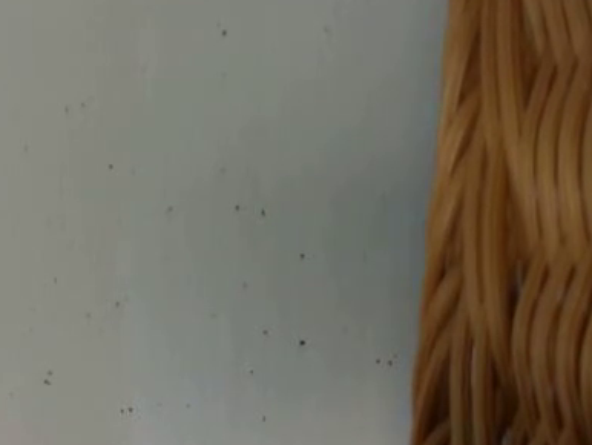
distance from camera to the point at (562, 230) in inches? Just the number.
5.1

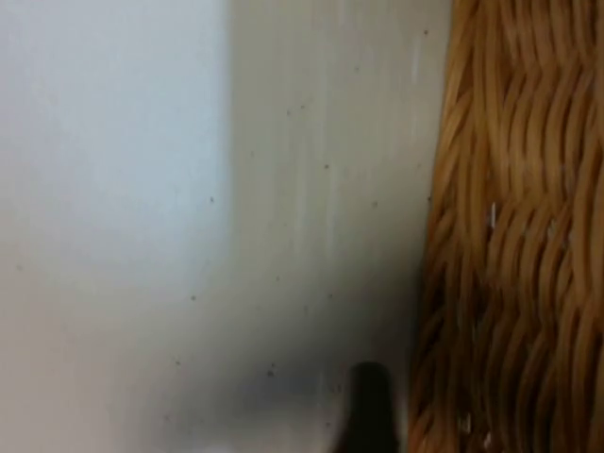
distance from camera to the point at (294, 197) in inches? Just the number.
4.4

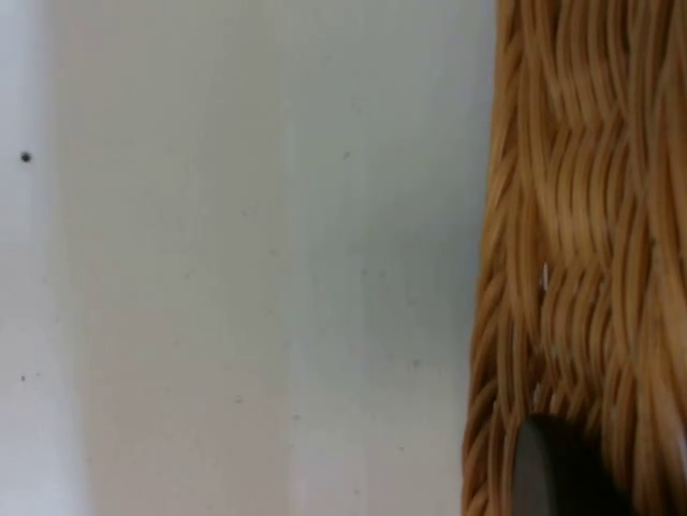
distance from camera to the point at (367, 260) in inches? Just the number.
7.7

